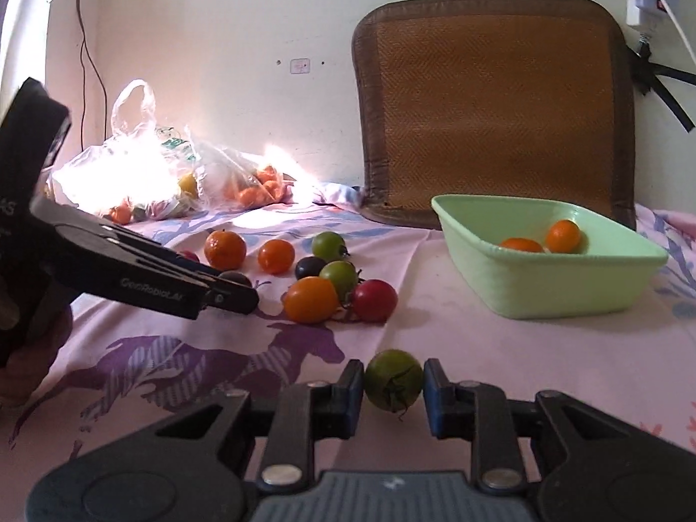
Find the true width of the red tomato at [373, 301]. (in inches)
Just about 1.2 inches.

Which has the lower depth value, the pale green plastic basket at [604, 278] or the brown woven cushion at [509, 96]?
The pale green plastic basket, by the look of it.

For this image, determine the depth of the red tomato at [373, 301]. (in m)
0.233 metres, roughly.

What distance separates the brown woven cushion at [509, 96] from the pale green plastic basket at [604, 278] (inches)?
Straight line: 12.5 inches.

